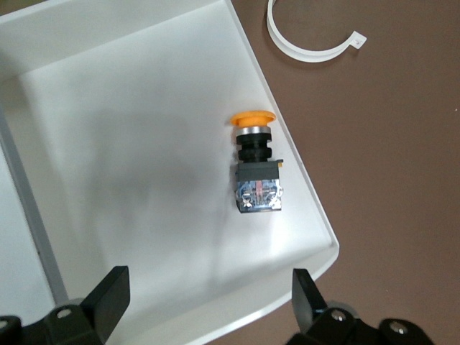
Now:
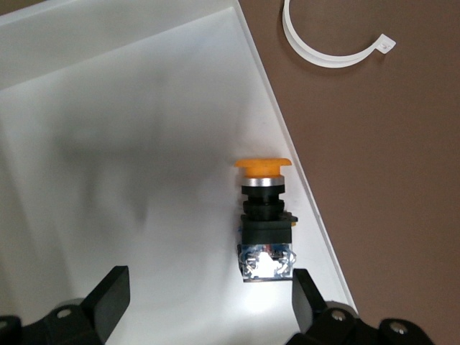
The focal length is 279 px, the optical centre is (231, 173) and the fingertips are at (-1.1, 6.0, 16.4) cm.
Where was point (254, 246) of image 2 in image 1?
[248, 182]
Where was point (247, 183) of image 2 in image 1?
[240, 133]
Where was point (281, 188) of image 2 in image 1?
[268, 136]
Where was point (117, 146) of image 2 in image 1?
[129, 113]
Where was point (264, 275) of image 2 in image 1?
[258, 206]
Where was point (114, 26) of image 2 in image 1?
[126, 13]
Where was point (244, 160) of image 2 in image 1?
[237, 114]
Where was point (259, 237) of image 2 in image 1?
[252, 175]
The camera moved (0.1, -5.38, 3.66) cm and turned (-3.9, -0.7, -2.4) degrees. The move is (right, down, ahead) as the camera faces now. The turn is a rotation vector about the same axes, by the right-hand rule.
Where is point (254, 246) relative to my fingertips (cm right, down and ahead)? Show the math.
In image 1: (248, 182)
Lens distortion: small
With the camera's turn undone = (248, 182) rotated by (3.9, 0.7, 2.4) degrees = (251, 164)
Parallax in y = 164 - 246 = -82 px
Pixels from centre = 164 - 173 = -9 px
Depth = (focal length * move down - pixels from centre * move ahead) / parallax = (279 * (-5.38) - (-9) * 3.66) / (-82) = (-1501.02 - (-32.94)) / (-82) = -1468.08 / (-82) = 17.9 cm
Right of the camera = (x - centre x) * depth / focal length = (254 - 231) * 17.9 / 279 = 1.5 cm
Down from the camera = (y - centre y) * depth / focal length = (246 - 173) * 17.9 / 279 = 4.7 cm
From the fingertips = (right, down, depth) - fingertips = (1.5, 4.7, 17.9) - (-1.1, 6.0, 16.4) = (2.6, -1.3, 1.5) cm
Is that point where the fingertips would close? no
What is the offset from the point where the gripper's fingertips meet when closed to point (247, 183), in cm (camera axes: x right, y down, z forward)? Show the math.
In image 1: (240, 133)
Lens distortion: small
With the camera's turn undone = (240, 133) rotated by (3.9, 0.7, 2.4) degrees = (246, 114)
Parallax in y = 114 - 183 = -69 px
Pixels from centre = 114 - 173 = -59 px
Depth = (focal length * move down - pixels from centre * move ahead) / parallax = (279 * (-5.38) - (-59) * 3.66) / (-69) = (-1501.02 - (-215.94)) / (-69) = -1285.08 / (-69) = 18.6 cm
Right of the camera = (x - centre x) * depth / focal length = (247 - 231) * 18.6 / 279 = 1.1 cm
Down from the camera = (y - centre y) * depth / focal length = (183 - 173) * 18.6 / 279 = 0.7 cm
From the fingertips = (right, down, depth) - fingertips = (1.1, 0.7, 18.6) - (-1.1, 6.0, 16.4) = (2.2, -5.3, 2.2) cm
Is that point where the fingertips would close? no
